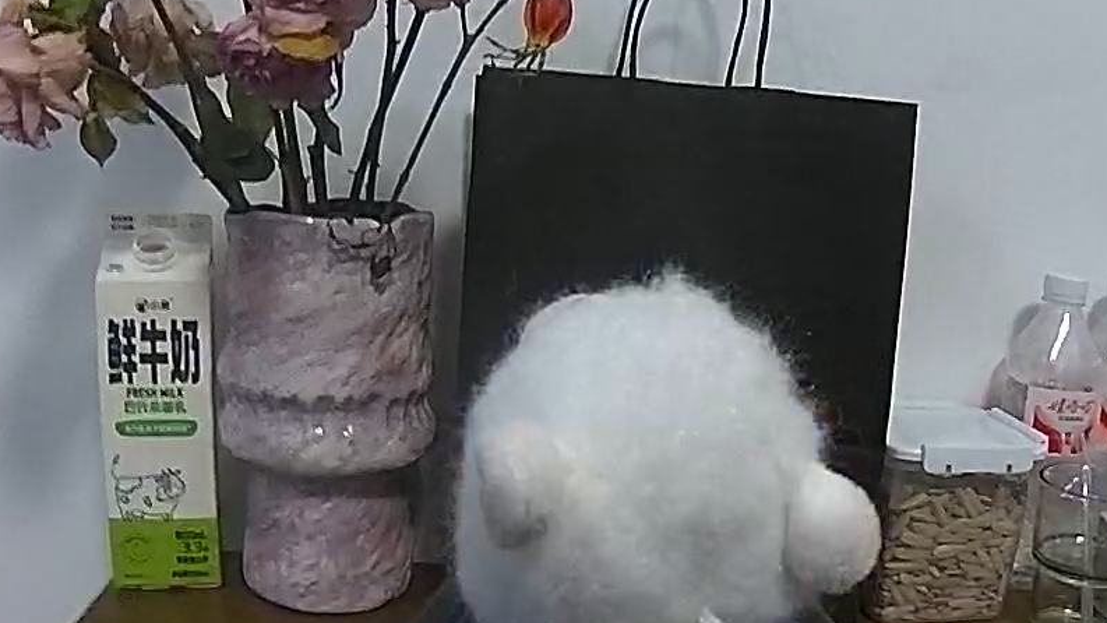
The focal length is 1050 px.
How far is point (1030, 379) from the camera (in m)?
0.697
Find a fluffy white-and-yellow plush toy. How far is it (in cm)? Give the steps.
Pixel: (652, 509)
Opposite edges: (456, 570), (821, 594)
Size in pixels = √((821 − 456)² + (594 − 570)²) = 366 px
True size ≈ 4.7 cm
Depth = focal length × true size / size in pixels = 1050 × 4.7 / 366 = 13.5 cm
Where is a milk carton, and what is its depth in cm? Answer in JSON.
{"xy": [157, 333], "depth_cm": 58.2}
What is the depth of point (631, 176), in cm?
58.3
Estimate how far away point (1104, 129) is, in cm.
70.5
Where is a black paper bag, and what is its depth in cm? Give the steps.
Pixel: (776, 200)
Opposite edges: (464, 248), (901, 295)
Size in pixels = √((901 − 464)² + (295 − 248)²) = 440 px
True size ≈ 25.1 cm
Depth = focal length × true size / size in pixels = 1050 × 25.1 / 440 = 59.9 cm
